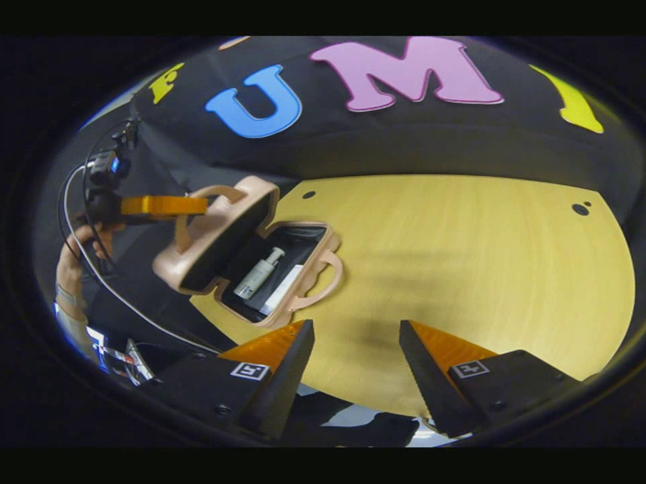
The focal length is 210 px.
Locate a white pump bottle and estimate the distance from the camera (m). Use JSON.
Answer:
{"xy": [259, 275], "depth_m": 0.501}

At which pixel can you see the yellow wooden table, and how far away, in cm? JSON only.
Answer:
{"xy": [470, 269], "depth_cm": 29.2}

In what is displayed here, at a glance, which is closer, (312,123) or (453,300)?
(453,300)

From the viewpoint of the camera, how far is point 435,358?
7.6 centimetres

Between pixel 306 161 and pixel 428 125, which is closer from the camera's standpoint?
pixel 428 125

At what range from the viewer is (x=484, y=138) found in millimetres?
293

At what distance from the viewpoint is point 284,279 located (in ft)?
1.569

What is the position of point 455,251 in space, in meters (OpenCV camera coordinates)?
(0.254, 0.015, 0.334)

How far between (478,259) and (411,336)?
29.8 cm

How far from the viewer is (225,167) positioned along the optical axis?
71.5 cm

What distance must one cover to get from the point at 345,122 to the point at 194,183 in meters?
0.685

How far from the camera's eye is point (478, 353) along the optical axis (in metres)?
0.067

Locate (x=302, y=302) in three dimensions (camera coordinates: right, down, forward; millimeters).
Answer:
(-42, 132, 379)

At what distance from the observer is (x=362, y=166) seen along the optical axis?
612mm

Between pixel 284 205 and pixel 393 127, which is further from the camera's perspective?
pixel 284 205

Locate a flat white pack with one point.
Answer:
(278, 296)

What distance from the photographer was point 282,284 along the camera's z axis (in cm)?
46.6

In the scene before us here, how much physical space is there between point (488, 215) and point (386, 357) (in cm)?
41.1

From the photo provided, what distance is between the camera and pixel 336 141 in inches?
20.98

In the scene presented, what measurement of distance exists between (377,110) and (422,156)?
199 millimetres
